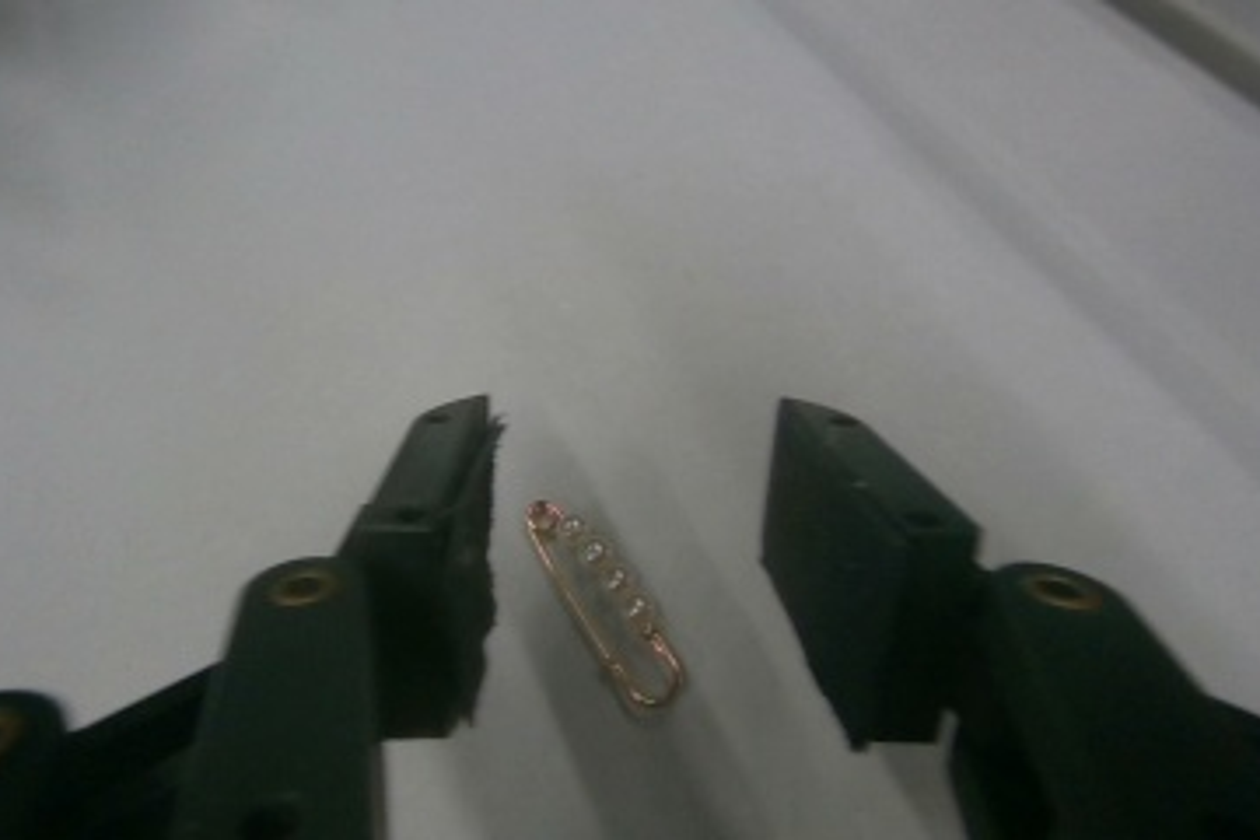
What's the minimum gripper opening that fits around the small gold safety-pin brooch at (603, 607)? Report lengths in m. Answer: Approx. 0.013 meters.
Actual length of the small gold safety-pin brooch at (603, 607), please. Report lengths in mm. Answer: Approx. 38 millimeters.
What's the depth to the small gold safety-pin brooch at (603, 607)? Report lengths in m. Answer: Approx. 0.125 meters.
